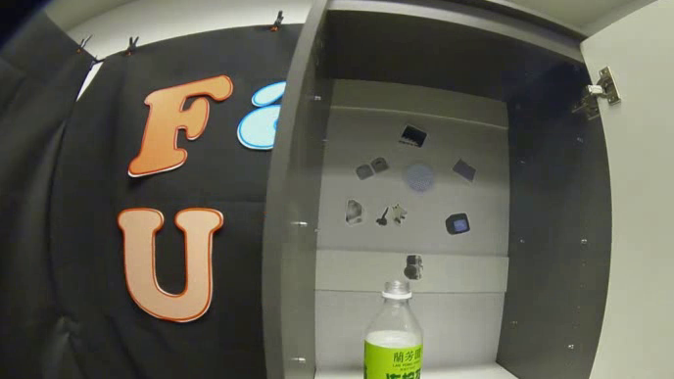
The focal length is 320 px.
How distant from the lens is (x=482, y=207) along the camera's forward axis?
1.767 feet

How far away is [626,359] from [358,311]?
419 mm

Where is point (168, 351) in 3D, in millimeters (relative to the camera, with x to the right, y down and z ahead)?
(-476, 441, 640)

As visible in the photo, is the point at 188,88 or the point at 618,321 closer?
the point at 618,321

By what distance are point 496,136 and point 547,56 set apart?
25.3 cm

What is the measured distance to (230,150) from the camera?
776mm

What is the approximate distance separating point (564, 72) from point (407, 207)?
38.7 cm

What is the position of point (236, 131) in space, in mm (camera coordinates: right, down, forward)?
(-266, -182, 793)

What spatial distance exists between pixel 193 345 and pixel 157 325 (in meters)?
0.121

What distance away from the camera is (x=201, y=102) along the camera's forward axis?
2.697 feet

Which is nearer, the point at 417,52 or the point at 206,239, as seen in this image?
the point at 417,52

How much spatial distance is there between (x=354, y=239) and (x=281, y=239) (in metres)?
0.299

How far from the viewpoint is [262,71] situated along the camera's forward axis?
86.0 centimetres

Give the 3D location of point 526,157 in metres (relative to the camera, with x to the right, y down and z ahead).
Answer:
(0.334, -0.083, 0.492)

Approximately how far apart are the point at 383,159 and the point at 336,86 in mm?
203

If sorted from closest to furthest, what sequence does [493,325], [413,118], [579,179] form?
[579,179] < [493,325] < [413,118]

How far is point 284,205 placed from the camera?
0.252 metres

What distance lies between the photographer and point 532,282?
40.5cm

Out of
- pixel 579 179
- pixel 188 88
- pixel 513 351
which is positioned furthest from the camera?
pixel 188 88

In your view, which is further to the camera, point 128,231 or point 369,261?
point 128,231

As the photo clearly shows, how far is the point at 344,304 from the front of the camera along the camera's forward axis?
1.626 ft

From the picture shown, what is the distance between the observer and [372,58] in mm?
502

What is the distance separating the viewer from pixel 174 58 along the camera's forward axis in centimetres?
88.4
